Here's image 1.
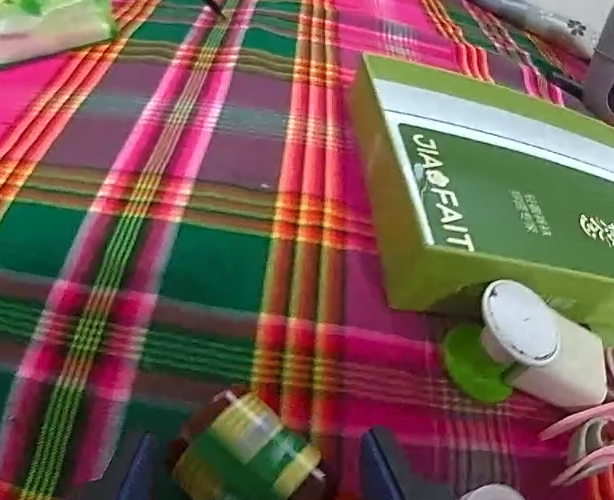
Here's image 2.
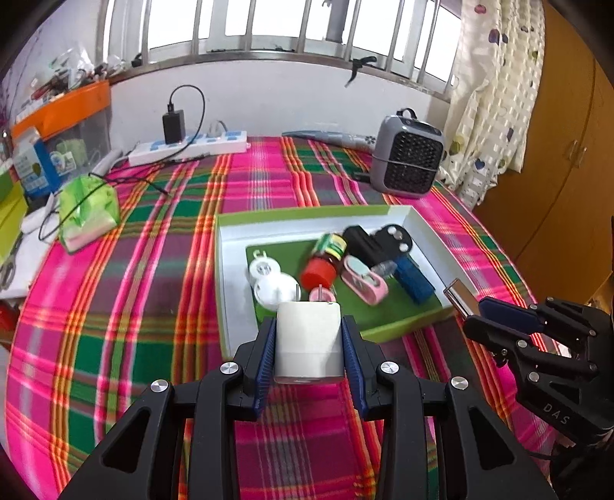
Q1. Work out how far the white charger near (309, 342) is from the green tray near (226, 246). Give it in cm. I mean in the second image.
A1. 16.7 centimetres

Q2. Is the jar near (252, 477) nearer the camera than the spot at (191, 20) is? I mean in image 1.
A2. yep

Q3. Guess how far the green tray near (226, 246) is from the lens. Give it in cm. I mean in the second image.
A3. 23.8 centimetres

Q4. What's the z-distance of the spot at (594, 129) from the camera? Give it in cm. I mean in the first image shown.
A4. 28.7 centimetres

